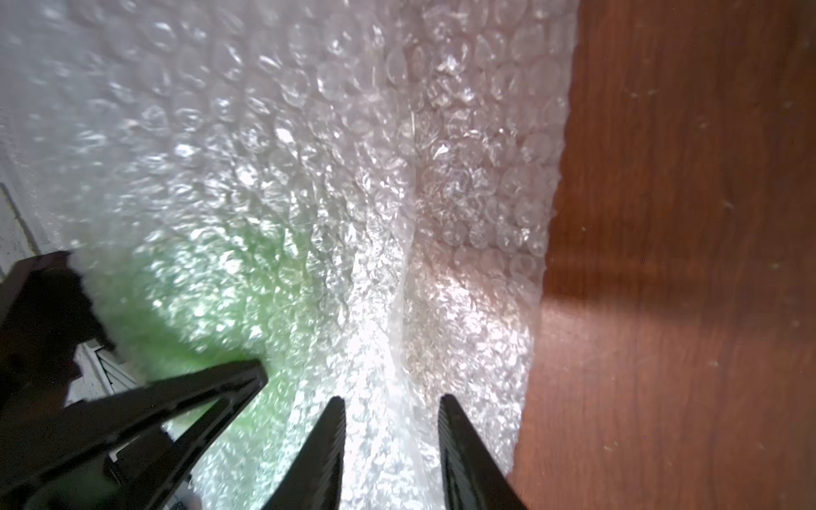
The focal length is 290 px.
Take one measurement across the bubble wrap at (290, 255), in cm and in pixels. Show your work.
True size ≈ 18.3 cm
Opposite edges: (74, 255), (545, 255)
Size in pixels = 545 - 74 = 471 px
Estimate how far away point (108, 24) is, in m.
0.082
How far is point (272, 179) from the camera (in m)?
0.100
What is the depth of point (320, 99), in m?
0.089
